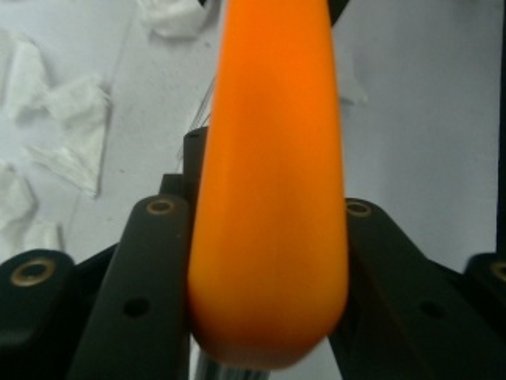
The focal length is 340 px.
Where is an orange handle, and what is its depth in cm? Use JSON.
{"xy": [269, 249], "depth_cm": 6.3}
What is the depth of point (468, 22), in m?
0.183
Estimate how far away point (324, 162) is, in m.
0.071
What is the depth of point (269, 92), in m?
0.075
